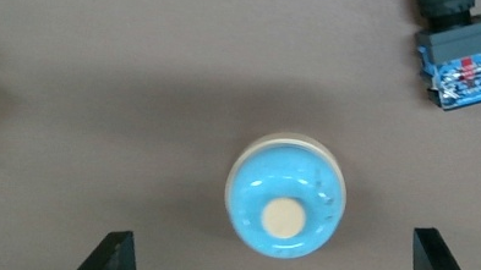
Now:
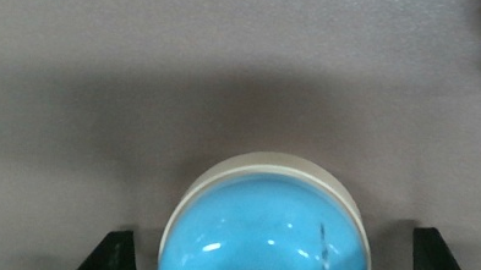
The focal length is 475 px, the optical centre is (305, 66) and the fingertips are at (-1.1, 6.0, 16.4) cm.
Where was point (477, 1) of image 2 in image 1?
[407, 48]
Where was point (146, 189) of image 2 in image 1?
[214, 154]
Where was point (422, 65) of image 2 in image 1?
[375, 83]
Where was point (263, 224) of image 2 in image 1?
[286, 169]
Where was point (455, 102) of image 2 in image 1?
[394, 104]
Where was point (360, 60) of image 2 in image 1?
[340, 80]
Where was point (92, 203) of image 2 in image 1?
[182, 162]
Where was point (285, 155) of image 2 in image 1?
[297, 134]
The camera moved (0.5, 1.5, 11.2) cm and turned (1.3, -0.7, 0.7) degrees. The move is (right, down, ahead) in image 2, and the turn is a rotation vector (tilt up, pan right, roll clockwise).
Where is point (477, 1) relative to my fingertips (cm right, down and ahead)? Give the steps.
In image 1: (407, 48)
Lens distortion: small
Without the rotation = (407, 48) rotated by (-1.3, 0.7, -0.7) degrees = (413, 57)
Disparity in x = 413 - 477 = -64 px
Pixels from centre = 413 - 305 = 108 px
Depth = (focal length * move right - pixels from centre * move ahead) / disparity = (475 * 0.5 - 108 * 11.2) / (-64) = (237.5 - 1209.6) / (-64) = -972.1 / (-64) = 15.2 cm
Right of the camera = (x - centre x) * depth / focal length = (477 - 305) * 15.2 / 475 = 5.5 cm
Down from the camera = (y - centre y) * depth / focal length = (1 - 66) * 15.2 / 475 = -2.1 cm
Offset = (right, down, depth) - fingertips = (5.5, -2.1, 15.2) - (-1.1, 6.0, 16.4) = (6.6, -8.1, -1.2) cm
Is that point where the fingertips would close? no
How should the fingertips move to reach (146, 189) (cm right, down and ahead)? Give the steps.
In image 1: (214, 154)
Lens distortion: small
Without the rotation = (214, 154) rotated by (-1.3, 0.7, -0.7) degrees = (221, 166)
Disparity in x = 221 - 146 = 75 px
Pixels from centre = 221 - 305 = -84 px
Depth = (focal length * move right - pixels from centre * move ahead) / disparity = (475 * 0.5 - (-84) * 11.2) / 75 = (237.5 - (-940.8)) / 75 = 1178.3 / 75 = 15.7 cm
Right of the camera = (x - centre x) * depth / focal length = (146 - 305) * 15.7 / 475 = -5.3 cm
Down from the camera = (y - centre y) * depth / focal length = (189 - 66) * 15.7 / 475 = 4.1 cm
Offset = (right, down, depth) - fingertips = (-5.3, 4.1, 15.7) - (-1.1, 6.0, 16.4) = (-4.2, -1.9, -0.7) cm
Is that point where the fingertips would close? no
